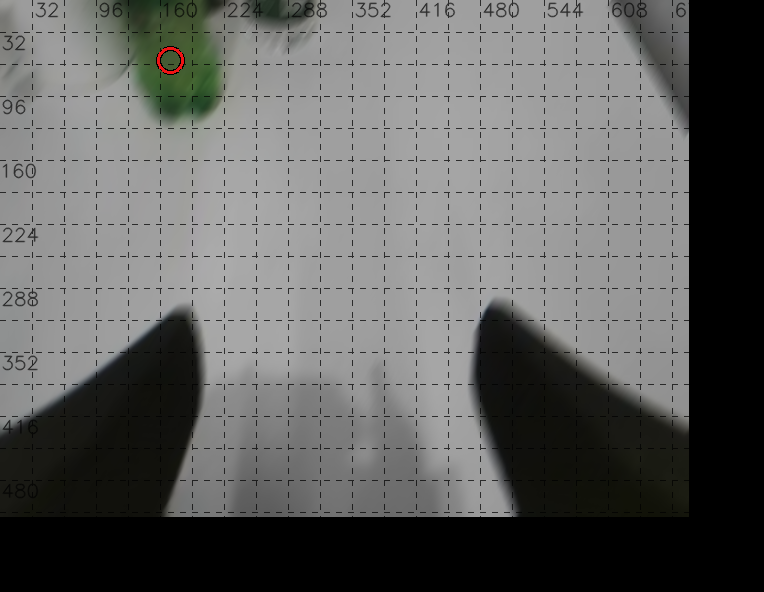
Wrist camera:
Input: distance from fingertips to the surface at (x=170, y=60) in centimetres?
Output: 29.2 cm
